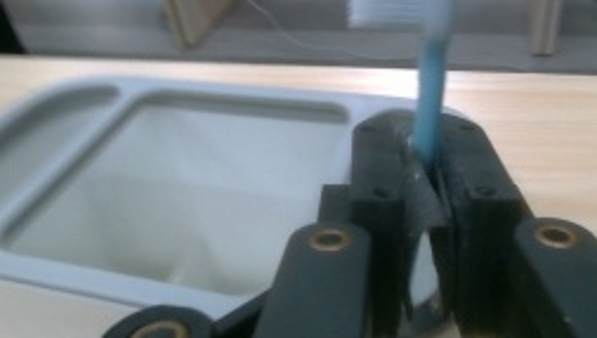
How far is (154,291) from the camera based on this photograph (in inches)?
3.70

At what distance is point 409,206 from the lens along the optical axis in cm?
8.0

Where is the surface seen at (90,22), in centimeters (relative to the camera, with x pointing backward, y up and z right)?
(-212.7, 59.0, -81.9)

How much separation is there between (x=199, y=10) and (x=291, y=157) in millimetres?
1768

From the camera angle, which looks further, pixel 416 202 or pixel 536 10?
pixel 536 10

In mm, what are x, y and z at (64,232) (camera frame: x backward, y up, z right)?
(-155, -17, -64)

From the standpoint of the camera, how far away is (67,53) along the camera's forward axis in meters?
1.954

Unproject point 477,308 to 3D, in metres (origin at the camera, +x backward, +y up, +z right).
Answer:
(-0.077, -0.021, 0.027)

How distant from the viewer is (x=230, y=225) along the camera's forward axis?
204mm

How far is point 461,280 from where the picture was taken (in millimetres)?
76

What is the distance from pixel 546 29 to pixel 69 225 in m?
1.595

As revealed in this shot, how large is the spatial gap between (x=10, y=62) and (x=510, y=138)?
399mm

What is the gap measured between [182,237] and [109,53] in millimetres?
1855

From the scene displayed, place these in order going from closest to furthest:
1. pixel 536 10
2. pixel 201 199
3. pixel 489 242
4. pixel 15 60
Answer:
pixel 489 242, pixel 201 199, pixel 15 60, pixel 536 10

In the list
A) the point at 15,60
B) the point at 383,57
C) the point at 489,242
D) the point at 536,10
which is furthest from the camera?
the point at 383,57

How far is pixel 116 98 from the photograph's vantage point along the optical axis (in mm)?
173

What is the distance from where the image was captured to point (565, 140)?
0.283 m

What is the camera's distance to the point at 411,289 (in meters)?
0.081

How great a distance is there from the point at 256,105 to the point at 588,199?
0.188 m

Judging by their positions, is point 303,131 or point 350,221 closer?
point 350,221

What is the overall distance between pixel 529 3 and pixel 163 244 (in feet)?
5.475

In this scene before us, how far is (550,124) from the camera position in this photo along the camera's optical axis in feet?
0.972

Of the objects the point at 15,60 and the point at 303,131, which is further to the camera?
the point at 15,60
